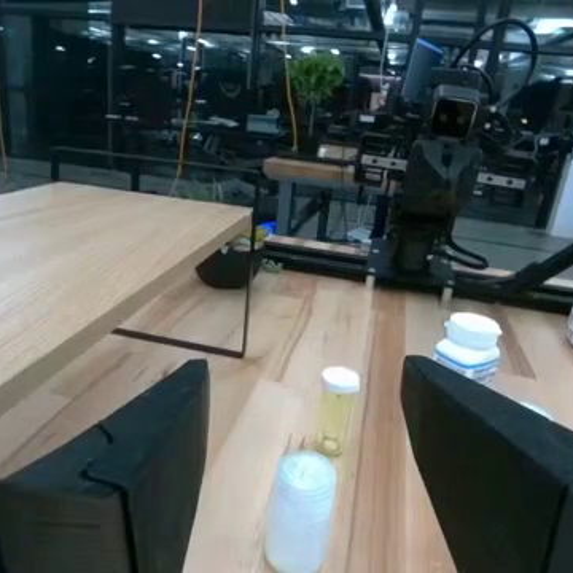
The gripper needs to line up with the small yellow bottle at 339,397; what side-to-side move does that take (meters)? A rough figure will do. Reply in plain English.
The off-center distance of the small yellow bottle at 339,397 from the gripper centerline is 0.05 meters to the right.
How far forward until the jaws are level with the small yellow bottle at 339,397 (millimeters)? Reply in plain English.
In the pointing direction, the distance still to close between the jaws and the small yellow bottle at 339,397 is 215 millimeters.
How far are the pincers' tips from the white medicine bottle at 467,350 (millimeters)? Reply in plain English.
The white medicine bottle at 467,350 sits 348 millimeters from the gripper's fingertips.
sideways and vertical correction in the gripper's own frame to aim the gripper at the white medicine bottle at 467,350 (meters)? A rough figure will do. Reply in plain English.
To line the gripper up with the white medicine bottle at 467,350 in its own frame, it should move 0.16 meters to the right and 0.13 meters down.
